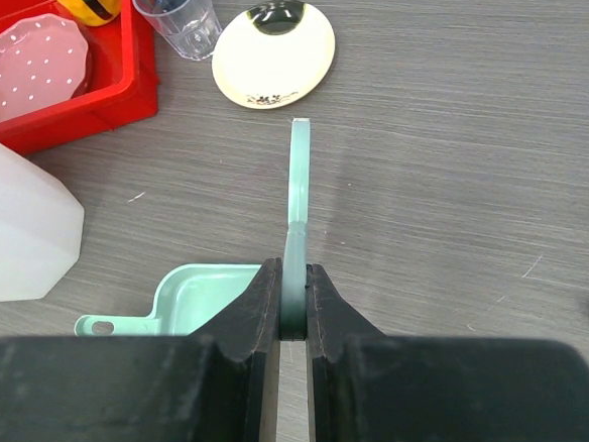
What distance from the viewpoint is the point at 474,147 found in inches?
15.71

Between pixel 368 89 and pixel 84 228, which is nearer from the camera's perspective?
pixel 368 89

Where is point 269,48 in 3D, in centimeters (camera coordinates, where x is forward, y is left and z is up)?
(48.5, 3.0, 21.2)

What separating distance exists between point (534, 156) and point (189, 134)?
0.381 m

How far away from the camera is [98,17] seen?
0.534 metres

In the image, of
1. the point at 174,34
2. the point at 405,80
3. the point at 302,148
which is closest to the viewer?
the point at 302,148

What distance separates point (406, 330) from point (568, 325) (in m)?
0.138

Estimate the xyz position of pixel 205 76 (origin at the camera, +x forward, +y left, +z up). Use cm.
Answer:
(50.2, 11.3, 18.4)

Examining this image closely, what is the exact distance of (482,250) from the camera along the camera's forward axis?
1.218 ft

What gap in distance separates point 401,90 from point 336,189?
0.134m

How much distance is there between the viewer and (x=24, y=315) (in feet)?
1.540

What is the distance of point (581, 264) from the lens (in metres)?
0.349

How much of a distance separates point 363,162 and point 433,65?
137mm

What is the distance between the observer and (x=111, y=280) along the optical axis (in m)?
0.456

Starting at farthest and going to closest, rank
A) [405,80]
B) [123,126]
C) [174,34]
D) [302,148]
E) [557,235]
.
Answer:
[123,126], [174,34], [405,80], [557,235], [302,148]

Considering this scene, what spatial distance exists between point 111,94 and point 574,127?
47.7 cm

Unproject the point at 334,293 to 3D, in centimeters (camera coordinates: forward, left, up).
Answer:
(10.7, -1.1, -1.9)

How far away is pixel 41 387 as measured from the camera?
0.105 ft

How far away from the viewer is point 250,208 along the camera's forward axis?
43.9cm

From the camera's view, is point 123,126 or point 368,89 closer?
point 368,89

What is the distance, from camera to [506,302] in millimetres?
355

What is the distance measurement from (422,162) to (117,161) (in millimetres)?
367

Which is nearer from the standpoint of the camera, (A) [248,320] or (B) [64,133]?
(A) [248,320]
